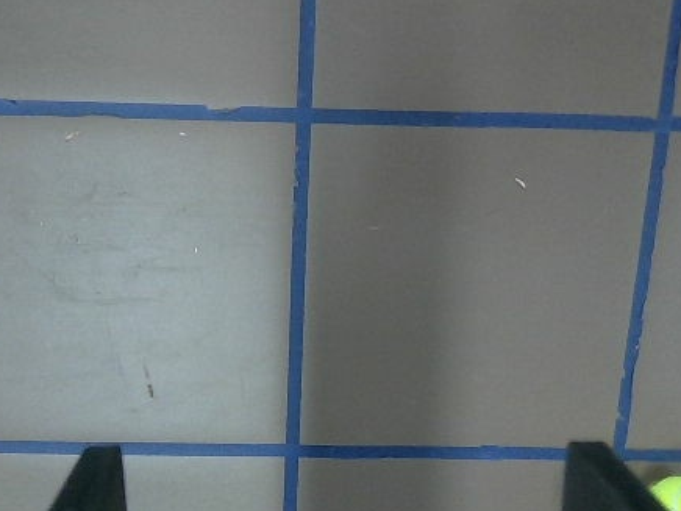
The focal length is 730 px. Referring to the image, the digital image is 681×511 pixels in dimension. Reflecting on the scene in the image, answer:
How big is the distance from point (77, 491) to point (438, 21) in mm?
421

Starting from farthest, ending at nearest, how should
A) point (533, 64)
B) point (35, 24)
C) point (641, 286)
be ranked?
point (641, 286) → point (533, 64) → point (35, 24)

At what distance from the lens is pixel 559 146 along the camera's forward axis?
0.502 metres

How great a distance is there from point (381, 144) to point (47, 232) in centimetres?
23.3

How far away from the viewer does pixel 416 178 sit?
498mm

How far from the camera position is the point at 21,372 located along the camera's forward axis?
1.644 ft

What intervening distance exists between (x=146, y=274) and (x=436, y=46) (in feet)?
0.806

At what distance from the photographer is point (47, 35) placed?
1.511 ft

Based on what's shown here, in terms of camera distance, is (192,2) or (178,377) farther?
(178,377)

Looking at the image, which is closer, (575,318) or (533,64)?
(533,64)

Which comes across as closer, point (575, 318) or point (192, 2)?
point (192, 2)

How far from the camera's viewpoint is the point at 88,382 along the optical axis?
1.661 ft

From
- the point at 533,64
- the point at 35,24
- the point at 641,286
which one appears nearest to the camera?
the point at 35,24

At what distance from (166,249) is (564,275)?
27.6 cm

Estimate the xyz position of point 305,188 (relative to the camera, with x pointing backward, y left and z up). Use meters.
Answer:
(-0.493, 0.024, 0.045)

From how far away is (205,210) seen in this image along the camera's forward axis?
0.490 meters

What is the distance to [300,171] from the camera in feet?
1.610

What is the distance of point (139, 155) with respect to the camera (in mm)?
480

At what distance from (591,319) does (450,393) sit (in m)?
0.111

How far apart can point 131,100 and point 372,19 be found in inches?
6.47

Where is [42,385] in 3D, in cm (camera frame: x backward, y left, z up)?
(-50.4, 21.1, -9.2)

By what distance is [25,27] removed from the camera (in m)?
0.458

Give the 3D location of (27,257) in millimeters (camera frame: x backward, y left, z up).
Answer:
(-486, 214, -1)
